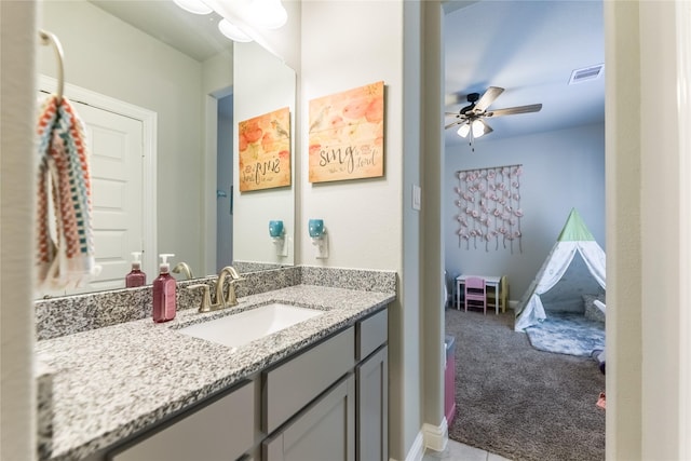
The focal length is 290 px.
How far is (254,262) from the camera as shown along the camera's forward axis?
1.51 m

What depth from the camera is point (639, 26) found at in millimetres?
736

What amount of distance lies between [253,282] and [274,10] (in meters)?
1.33

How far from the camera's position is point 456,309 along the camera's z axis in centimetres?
453

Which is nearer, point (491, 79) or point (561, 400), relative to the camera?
point (561, 400)

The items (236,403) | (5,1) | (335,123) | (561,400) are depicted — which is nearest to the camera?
(5,1)

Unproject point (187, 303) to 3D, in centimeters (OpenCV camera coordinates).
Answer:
(-60, 28, 110)

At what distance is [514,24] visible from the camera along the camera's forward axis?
7.16 ft

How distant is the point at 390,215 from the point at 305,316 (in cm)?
61

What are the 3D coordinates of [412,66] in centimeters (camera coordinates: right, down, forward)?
(35, -86, 151)

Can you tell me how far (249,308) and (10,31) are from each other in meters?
1.03

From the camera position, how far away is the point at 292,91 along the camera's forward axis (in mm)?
1658

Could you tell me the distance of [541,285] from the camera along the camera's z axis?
11.9 ft

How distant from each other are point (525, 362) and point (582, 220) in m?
2.37

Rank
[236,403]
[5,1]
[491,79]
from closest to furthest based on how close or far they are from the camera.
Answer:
[5,1] < [236,403] < [491,79]

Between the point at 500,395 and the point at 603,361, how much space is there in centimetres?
113

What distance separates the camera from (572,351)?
113 inches

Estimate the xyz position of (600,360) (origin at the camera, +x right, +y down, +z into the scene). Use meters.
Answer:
(2.26, 1.14, 2.54)

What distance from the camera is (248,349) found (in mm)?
729

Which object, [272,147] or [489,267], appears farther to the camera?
[489,267]

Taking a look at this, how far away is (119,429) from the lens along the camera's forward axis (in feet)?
1.41

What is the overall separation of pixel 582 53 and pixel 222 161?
3118 millimetres

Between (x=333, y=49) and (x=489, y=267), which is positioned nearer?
(x=333, y=49)
